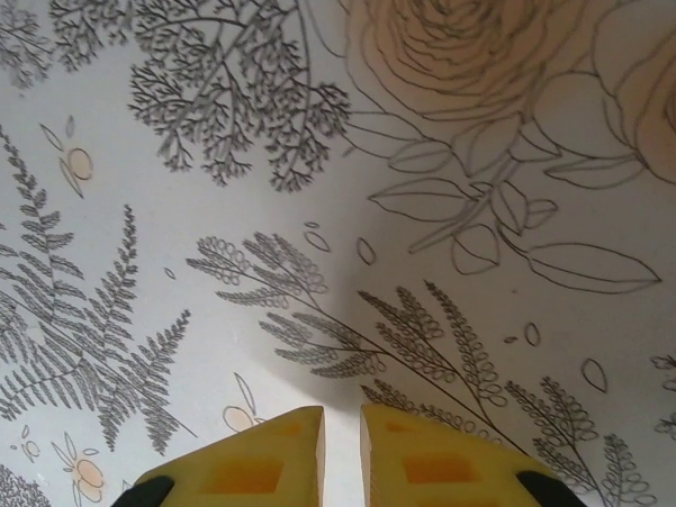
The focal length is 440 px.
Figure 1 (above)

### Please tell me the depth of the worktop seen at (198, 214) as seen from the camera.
Looks like 9.7 cm.

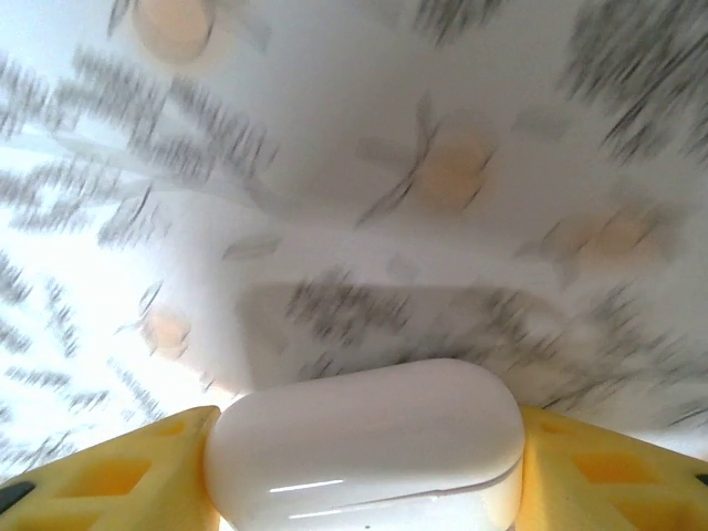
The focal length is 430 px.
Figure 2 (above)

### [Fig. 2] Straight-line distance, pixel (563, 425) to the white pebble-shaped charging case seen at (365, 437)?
It comes to 3.8 cm.

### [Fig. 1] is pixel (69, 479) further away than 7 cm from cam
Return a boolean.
true

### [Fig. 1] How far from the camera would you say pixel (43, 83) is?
Estimated at 10.1 cm.

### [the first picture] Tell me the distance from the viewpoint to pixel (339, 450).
The depth is 10.3 cm.

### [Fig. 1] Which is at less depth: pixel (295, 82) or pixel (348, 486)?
It's pixel (295, 82).

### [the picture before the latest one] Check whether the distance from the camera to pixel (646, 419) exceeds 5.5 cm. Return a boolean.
true

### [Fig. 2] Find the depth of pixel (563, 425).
7.9 cm from the camera.

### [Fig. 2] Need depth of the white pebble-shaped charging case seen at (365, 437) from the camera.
Somewhere near 7.2 cm.

